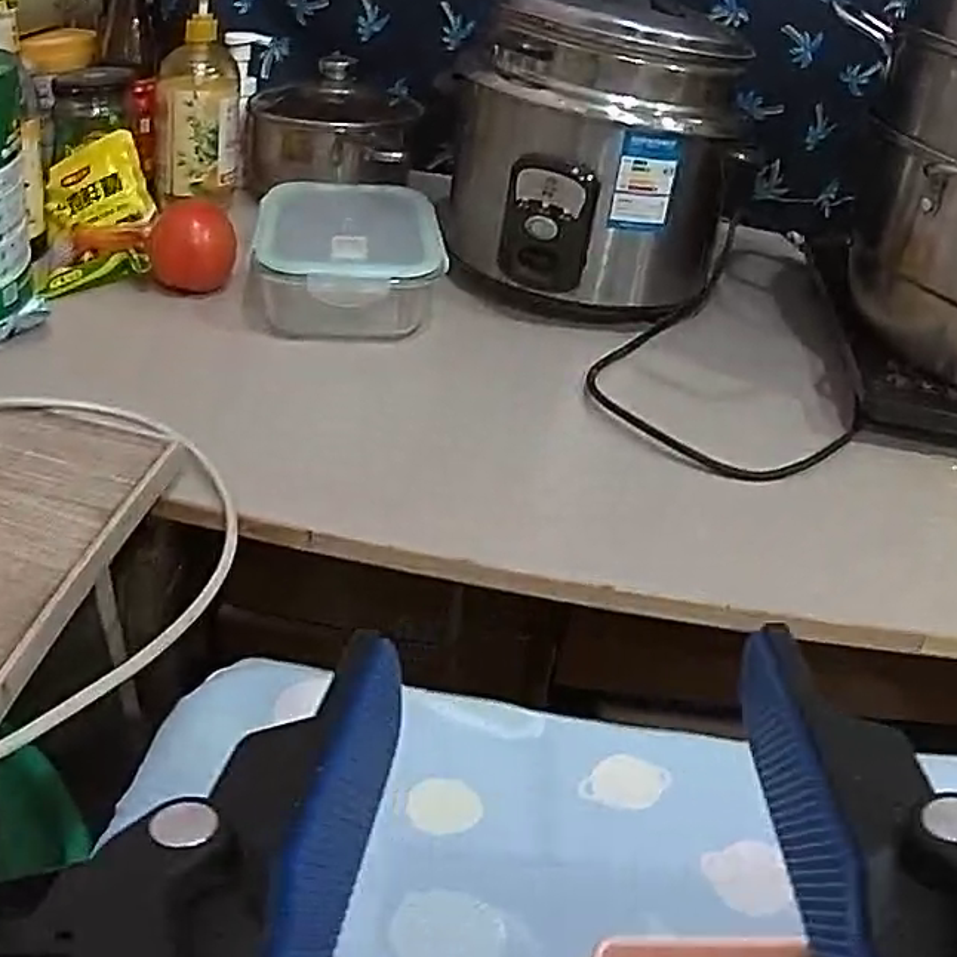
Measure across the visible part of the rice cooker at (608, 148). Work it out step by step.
Physical span ≈ 24.7 cm
Edge pixels: (458, 133), (751, 164)
Span in the image = √((751 − 458)² + (164 − 133)²) = 295 px
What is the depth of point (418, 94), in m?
0.99
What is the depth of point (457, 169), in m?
0.75
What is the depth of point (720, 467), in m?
0.61
